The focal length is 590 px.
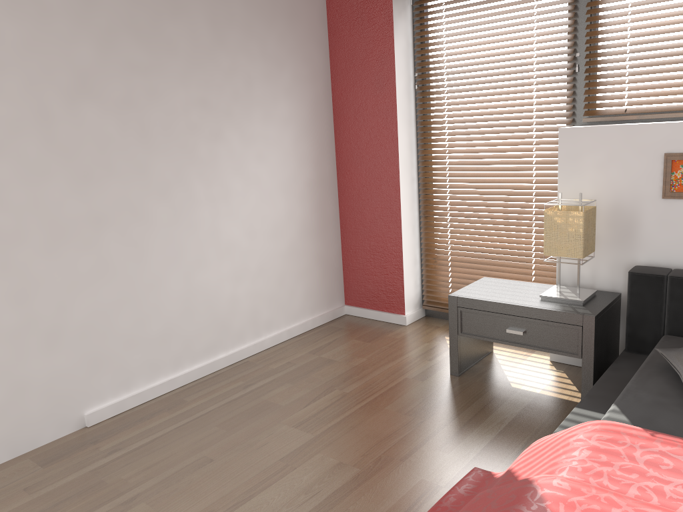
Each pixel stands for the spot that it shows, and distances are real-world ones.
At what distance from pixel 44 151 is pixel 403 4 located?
2180mm

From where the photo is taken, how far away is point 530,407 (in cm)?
263

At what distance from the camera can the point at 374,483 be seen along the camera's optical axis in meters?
2.15

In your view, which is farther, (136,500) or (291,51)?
(291,51)

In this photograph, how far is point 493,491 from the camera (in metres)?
1.63

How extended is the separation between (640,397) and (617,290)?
0.94m

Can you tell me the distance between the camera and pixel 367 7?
11.6ft

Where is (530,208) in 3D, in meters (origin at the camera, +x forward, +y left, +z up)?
(3.31, -1.06, 0.27)

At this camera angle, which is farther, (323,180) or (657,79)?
(323,180)

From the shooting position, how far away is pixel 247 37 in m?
3.24

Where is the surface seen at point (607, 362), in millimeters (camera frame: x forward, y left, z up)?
(2704, -1215, -486)

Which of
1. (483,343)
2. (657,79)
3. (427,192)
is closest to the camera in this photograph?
(657,79)

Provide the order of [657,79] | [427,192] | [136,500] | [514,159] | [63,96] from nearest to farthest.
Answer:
[136,500] → [63,96] → [657,79] → [514,159] → [427,192]

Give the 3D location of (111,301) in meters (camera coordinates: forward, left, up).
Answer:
(2.76, 1.07, -0.21)

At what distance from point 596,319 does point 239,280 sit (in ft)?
6.12

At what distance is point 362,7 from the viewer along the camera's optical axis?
11.6 ft

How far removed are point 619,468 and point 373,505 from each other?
82cm

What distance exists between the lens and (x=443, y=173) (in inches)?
143

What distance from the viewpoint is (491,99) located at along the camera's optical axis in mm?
3348

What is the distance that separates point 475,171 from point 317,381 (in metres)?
1.53

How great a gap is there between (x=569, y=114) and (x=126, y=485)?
271cm

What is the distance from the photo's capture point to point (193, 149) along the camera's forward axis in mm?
3035
